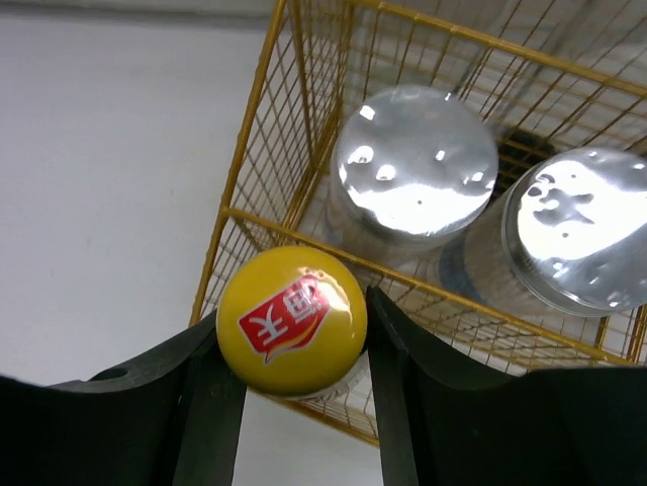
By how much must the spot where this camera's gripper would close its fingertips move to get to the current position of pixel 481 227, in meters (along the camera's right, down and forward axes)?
(0.067, -0.027, 0.010)

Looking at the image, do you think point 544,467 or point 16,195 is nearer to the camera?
point 544,467

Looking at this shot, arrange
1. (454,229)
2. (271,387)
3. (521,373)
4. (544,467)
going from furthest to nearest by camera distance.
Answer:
(521,373), (454,229), (271,387), (544,467)

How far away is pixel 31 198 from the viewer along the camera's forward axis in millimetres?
336

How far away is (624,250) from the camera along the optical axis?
129 mm

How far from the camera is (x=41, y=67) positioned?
363 millimetres

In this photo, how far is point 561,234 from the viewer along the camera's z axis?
0.131m

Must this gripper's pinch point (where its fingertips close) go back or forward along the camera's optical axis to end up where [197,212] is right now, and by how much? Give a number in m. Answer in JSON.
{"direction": "forward", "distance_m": 0.180}

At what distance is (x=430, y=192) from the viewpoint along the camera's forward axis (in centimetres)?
13.3

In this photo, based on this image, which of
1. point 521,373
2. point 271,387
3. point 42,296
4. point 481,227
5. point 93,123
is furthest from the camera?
point 93,123

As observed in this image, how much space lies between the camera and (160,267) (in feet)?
1.050

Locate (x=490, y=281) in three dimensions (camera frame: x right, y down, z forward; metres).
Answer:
(0.066, 0.014, 0.160)

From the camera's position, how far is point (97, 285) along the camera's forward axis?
31.8 centimetres

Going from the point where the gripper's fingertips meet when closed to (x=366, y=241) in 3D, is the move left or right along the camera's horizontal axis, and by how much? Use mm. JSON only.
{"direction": "right", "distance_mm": 20}

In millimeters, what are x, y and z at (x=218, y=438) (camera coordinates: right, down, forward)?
(-26, 46, 95)

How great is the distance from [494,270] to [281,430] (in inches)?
8.32

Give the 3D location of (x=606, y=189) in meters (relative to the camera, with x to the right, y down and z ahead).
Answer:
(0.094, -0.019, 0.132)

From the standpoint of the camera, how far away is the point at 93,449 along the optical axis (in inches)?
2.03

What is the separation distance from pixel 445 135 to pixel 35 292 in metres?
0.338

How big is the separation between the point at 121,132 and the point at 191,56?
0.307 ft

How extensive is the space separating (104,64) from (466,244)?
36.4 cm

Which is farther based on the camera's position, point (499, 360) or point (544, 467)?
point (499, 360)

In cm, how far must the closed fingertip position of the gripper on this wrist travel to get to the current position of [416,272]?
16.9

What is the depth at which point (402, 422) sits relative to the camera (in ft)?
0.258

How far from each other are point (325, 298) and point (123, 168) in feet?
1.031

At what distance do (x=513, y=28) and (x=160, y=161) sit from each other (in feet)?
1.090

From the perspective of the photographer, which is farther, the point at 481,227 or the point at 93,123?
the point at 93,123
